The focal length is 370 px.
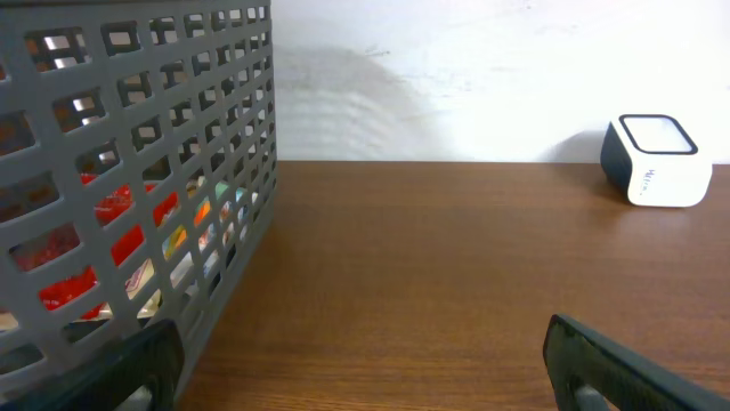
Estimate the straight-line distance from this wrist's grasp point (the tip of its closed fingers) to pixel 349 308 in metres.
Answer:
0.251

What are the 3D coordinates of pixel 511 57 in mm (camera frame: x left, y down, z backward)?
(-215, -219, -542)

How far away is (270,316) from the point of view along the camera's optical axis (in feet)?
1.095

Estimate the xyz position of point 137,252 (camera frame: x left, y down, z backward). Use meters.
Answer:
(0.118, 0.024, -0.191)

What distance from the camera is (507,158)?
0.620 m

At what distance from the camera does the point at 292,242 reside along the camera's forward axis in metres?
0.433

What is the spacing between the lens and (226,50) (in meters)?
0.281

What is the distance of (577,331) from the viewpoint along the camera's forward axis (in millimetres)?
82

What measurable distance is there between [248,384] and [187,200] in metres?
0.144

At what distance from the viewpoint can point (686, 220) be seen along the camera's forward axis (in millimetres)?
444

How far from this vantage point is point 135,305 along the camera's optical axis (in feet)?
0.628

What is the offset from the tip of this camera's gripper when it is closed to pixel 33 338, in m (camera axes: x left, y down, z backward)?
(0.124, 0.016, -0.043)

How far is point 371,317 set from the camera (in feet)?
1.078

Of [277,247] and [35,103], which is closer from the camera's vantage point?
[35,103]

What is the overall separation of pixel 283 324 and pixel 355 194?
0.802ft

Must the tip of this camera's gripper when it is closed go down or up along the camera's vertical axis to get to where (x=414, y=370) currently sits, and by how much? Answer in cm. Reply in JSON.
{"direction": "down", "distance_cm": 9.1}

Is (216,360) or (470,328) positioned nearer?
(216,360)

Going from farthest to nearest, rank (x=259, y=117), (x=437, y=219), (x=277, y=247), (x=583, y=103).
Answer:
(x=583, y=103), (x=437, y=219), (x=277, y=247), (x=259, y=117)

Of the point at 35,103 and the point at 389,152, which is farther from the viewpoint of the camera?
the point at 389,152

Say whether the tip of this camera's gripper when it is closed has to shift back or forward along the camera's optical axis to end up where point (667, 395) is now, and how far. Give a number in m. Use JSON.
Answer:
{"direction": "back", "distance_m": 0.037}

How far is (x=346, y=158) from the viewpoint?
65.0 centimetres

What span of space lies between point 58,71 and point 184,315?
16.8cm

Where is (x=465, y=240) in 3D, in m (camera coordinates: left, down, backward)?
(-0.116, 0.039, -0.427)

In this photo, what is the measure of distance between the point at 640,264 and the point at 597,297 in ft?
0.270

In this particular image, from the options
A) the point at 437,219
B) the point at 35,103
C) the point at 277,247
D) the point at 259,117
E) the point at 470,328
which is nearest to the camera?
the point at 35,103

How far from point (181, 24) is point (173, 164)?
83 millimetres

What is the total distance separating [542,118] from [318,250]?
1.361 ft
